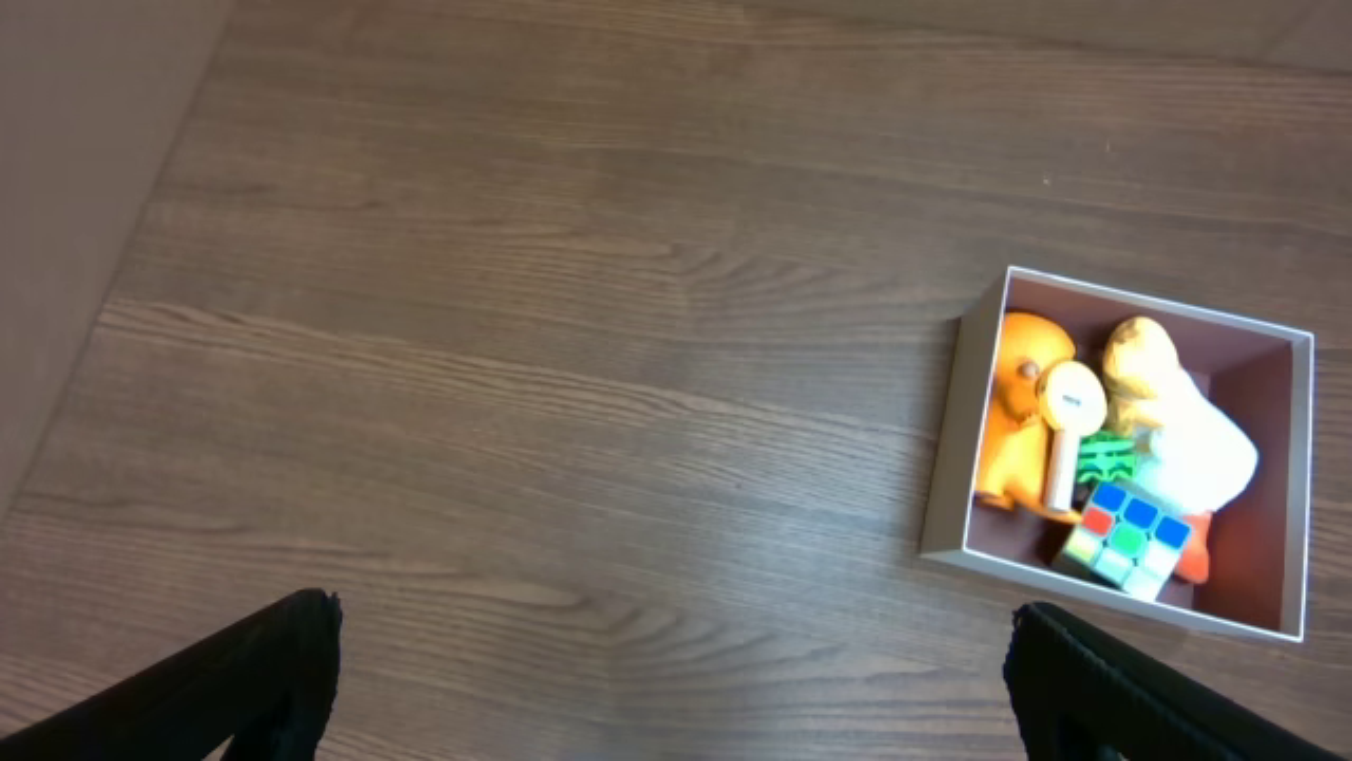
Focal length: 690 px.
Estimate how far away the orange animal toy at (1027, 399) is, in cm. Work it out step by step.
True size ≈ 13.4 cm
Endpoints: (1027, 313), (1027, 508)
Apparent size = 508 − 313 = 195 px
Depth = focal length × true size ÷ apparent size = 690 × 13.4 ÷ 195 = 47.4 cm
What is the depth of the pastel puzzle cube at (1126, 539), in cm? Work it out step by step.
True size ≈ 5.7 cm
Endpoints: (1107, 580), (1146, 501)
Apparent size = √((1146 − 1107)² + (580 − 501)²) = 88 px
Depth = focal length × true size ÷ apparent size = 690 × 5.7 ÷ 88 = 44.7 cm
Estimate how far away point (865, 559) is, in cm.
49.2
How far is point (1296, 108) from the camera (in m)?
0.577
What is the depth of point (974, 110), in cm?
59.0
